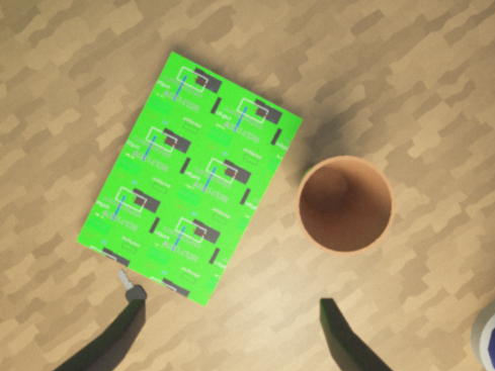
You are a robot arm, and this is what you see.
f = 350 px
Operator: Which way should the end effector shift to line up with the cup, left or right?
Robot: right
Operator: the move, not forward, that aims the claw at the book?
Robot: 6.3 cm to the left, then 1.6 cm up
Operator: Report the distance the cup lies ahead of the fingertips along the gripper's heading.
Robot: 23.4 cm
